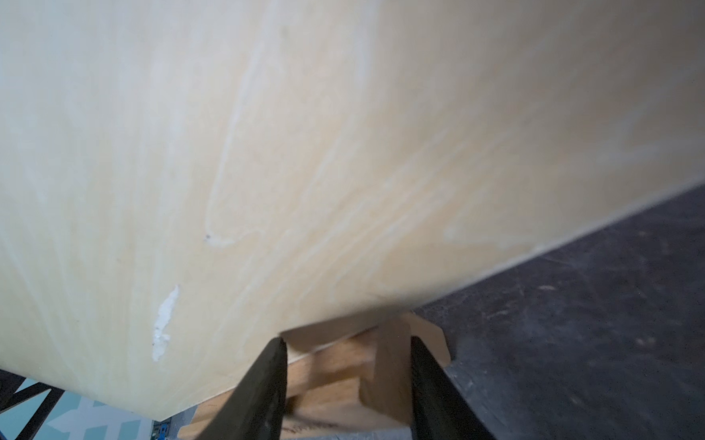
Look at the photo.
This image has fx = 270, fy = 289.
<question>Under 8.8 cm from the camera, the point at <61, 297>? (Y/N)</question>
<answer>N</answer>
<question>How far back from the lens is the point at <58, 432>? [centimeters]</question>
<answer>45.2</answer>
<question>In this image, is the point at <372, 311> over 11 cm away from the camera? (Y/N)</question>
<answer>N</answer>
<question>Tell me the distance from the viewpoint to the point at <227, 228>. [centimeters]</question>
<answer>6.5</answer>
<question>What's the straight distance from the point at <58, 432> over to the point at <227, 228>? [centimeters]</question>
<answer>68.6</answer>
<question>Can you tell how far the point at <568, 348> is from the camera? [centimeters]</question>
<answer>9.2</answer>
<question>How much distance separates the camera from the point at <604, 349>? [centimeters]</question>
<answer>8.5</answer>
